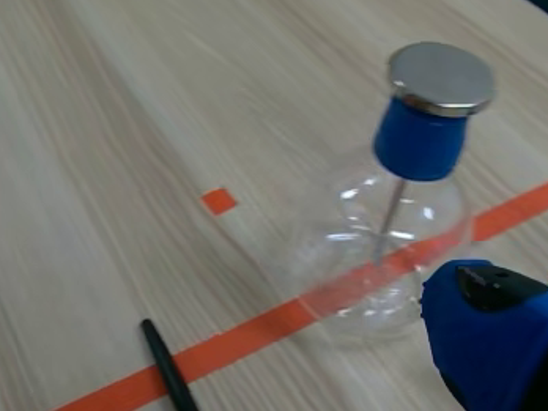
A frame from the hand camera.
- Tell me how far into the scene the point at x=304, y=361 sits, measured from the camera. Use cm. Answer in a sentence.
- The depth of the point at x=304, y=361 is 35.0 cm.
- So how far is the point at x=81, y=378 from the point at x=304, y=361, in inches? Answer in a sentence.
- The distance separating the point at x=81, y=378 and the point at x=304, y=361 is roughly 5.0 in.
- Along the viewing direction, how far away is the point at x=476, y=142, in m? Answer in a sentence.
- The distance from the camera to the point at x=476, y=142 is 0.488 m.
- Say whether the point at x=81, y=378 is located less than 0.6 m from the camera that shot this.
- Yes
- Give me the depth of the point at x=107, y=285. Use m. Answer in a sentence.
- The range from the camera to the point at x=107, y=285 is 0.372 m.
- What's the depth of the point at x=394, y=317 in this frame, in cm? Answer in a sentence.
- The distance from the camera to the point at x=394, y=317 is 34.7 cm.
